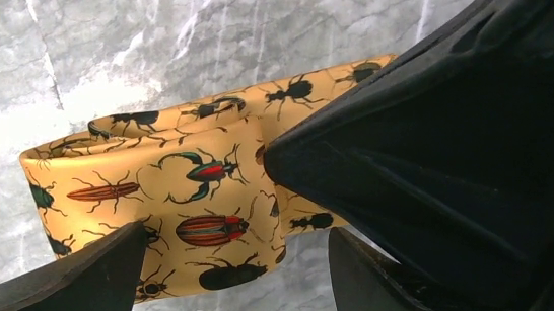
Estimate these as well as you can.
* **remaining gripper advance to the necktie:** 1 cm
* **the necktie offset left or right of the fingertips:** Left: 2 cm
